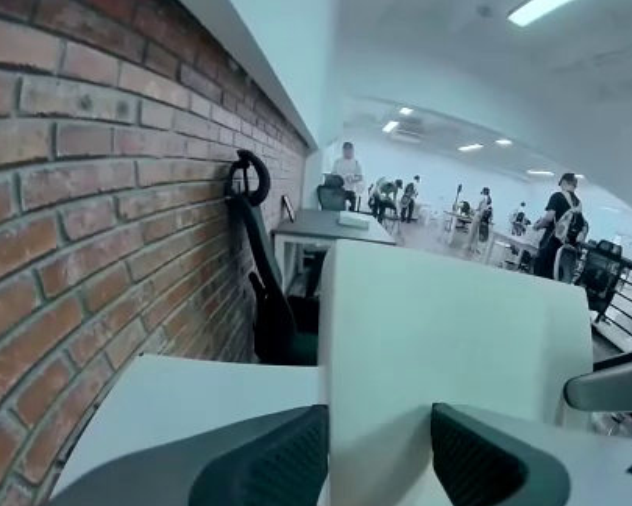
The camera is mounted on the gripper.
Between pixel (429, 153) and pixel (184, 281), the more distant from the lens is pixel (429, 153).
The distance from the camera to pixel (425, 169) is 16 ft.
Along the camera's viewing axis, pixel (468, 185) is 15 ft out.
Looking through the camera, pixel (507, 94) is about 7 ft away.
